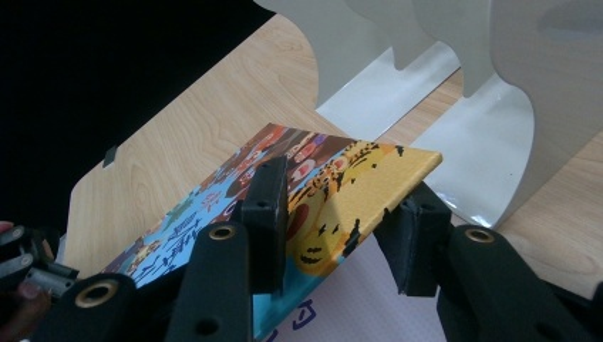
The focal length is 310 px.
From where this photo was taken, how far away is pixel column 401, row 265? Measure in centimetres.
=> 8.1
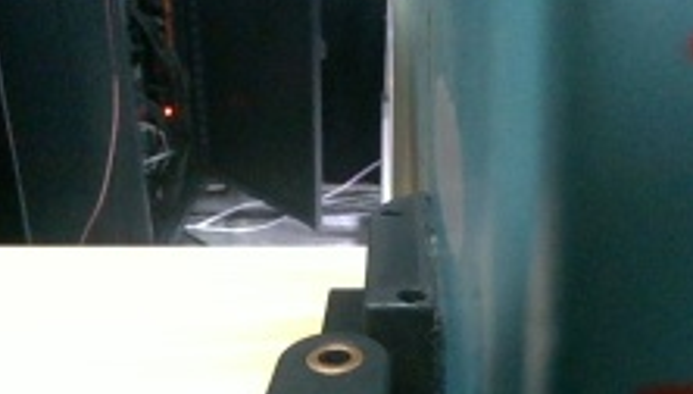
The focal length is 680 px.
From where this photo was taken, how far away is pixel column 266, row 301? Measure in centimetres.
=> 37.6
